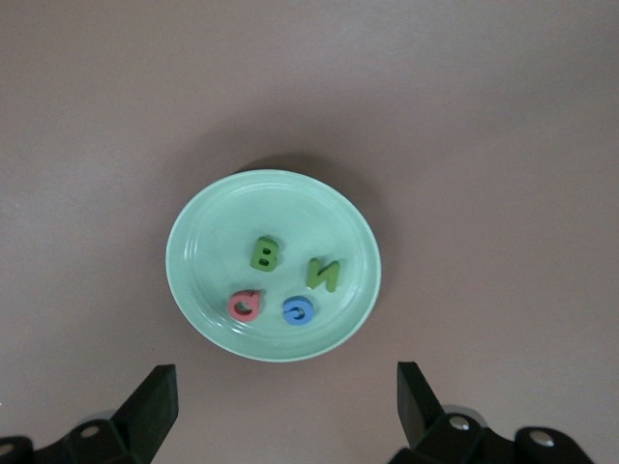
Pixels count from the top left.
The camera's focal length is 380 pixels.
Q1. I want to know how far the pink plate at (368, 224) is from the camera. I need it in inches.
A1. not found

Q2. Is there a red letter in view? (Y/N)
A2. Y

